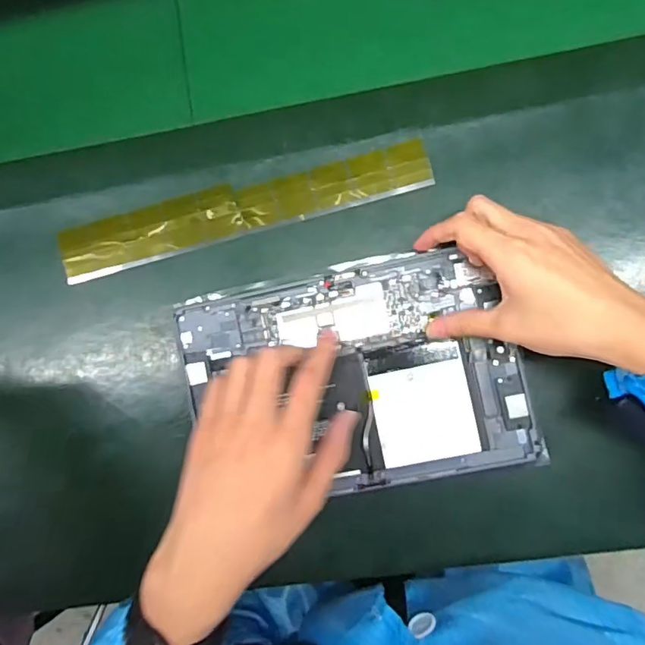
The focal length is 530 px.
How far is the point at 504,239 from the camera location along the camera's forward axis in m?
0.336

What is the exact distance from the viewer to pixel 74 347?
45.6 centimetres

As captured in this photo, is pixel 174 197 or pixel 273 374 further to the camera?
pixel 174 197

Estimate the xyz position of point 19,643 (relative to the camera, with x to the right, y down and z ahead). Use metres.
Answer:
(-0.440, 0.465, 0.764)

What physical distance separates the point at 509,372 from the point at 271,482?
20.1 cm

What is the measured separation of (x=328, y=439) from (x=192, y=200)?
0.775ft

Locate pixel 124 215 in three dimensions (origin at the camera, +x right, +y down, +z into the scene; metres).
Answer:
(-0.169, -0.091, 0.449)

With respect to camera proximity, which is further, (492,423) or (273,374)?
(492,423)

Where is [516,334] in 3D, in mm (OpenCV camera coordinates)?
(127, 8, 345)

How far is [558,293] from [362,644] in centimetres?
25.9

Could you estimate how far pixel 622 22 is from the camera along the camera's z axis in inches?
16.14

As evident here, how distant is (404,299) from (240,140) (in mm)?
196

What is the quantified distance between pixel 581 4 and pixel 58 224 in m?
0.467

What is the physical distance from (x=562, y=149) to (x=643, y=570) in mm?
980

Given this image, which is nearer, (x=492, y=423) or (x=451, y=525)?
(x=492, y=423)

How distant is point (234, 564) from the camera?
295mm

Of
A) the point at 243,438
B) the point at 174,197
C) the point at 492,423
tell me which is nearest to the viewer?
the point at 243,438

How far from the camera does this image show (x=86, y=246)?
45.5 centimetres

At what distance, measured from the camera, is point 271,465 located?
0.304 m

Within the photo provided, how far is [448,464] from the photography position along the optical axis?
0.397 m

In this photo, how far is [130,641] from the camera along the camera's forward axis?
1.022 feet

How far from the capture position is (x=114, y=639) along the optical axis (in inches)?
12.64

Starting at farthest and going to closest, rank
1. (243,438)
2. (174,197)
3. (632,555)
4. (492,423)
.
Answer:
(632,555)
(174,197)
(492,423)
(243,438)
